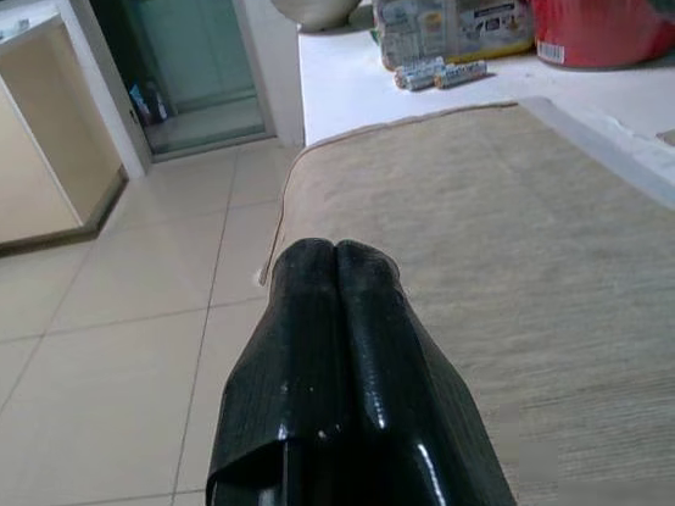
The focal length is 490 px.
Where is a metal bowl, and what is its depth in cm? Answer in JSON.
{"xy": [322, 7], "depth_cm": 67.7}
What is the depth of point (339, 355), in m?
0.07
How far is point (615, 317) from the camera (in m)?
0.20
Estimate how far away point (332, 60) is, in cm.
58.8
